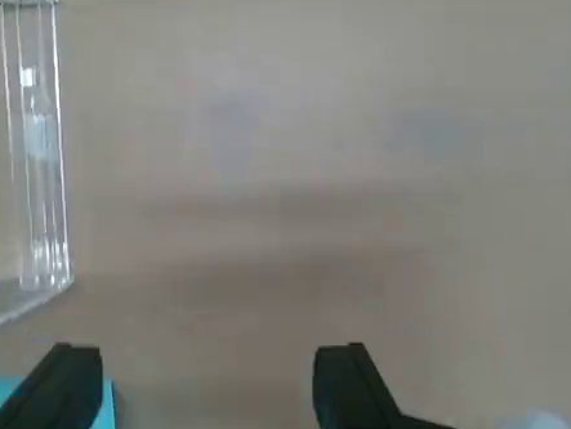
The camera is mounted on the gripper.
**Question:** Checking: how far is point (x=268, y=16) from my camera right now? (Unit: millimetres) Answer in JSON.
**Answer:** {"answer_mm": 513}

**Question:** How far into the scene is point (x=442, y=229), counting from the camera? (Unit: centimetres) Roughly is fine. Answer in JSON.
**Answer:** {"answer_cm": 57}

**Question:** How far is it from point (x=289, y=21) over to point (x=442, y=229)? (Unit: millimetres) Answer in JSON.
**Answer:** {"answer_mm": 281}

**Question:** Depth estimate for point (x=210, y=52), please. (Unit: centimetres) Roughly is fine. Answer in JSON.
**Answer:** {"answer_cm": 52}

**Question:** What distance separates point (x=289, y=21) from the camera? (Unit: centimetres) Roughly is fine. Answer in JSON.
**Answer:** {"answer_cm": 52}

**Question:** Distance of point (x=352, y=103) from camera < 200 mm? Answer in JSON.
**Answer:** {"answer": false}

